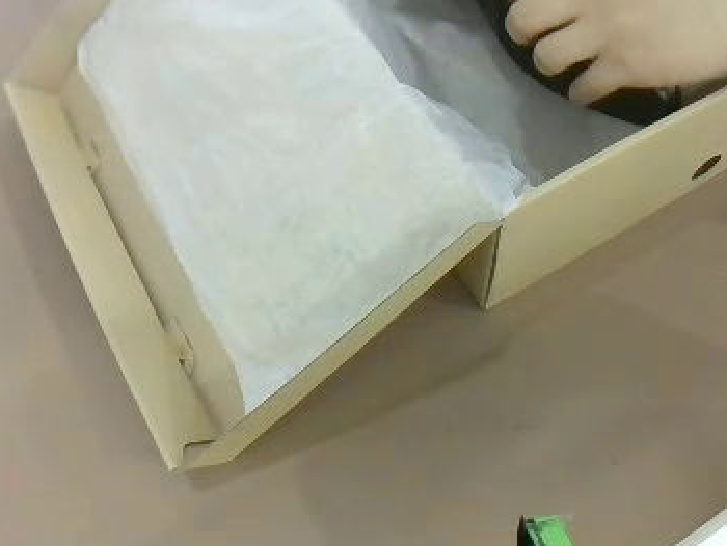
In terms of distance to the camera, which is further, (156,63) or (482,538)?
(156,63)

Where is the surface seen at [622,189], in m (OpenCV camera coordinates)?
(0.144, -0.048, 0.401)

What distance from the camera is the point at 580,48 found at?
0.374 meters

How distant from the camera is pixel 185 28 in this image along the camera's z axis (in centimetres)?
46.9

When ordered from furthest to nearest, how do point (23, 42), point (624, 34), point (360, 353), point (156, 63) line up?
point (23, 42) > point (156, 63) > point (360, 353) > point (624, 34)

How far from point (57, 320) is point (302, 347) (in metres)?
0.184

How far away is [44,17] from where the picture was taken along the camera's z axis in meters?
0.599

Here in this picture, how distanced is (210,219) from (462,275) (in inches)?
6.06

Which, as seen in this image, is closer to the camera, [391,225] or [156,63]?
[391,225]

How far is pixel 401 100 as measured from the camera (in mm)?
378

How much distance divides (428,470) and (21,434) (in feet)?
0.847

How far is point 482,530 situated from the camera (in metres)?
0.395

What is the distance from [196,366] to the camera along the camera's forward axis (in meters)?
0.445

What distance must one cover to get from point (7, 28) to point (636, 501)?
2.047 feet

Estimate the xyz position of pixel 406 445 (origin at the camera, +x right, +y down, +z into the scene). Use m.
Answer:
(0.025, 0.098, 0.418)

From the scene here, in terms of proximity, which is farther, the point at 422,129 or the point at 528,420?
the point at 528,420

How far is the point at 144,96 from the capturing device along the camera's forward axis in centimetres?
48.9

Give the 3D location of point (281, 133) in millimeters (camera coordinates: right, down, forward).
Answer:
(-46, -79, 419)

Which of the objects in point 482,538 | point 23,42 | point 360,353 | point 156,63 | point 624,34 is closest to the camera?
point 624,34

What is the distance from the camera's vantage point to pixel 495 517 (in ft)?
1.303

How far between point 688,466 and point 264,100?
0.325 metres

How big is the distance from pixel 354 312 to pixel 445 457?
0.102m

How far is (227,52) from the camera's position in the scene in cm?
44.6
